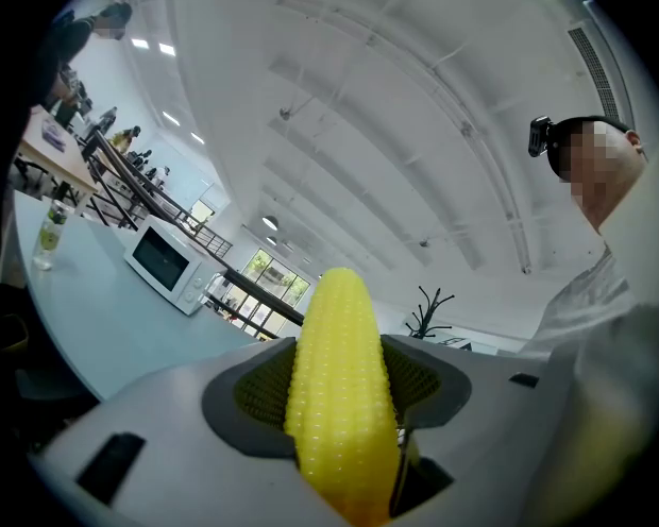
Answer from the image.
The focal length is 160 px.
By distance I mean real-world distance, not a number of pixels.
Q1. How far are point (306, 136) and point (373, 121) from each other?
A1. ~154 cm.

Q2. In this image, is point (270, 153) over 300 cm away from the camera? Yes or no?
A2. Yes.

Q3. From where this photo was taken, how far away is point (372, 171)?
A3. ~275 cm.

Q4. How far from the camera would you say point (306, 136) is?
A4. ~278 cm.

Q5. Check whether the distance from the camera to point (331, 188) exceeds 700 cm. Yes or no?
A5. No.

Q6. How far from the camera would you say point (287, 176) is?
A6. ~416 cm.

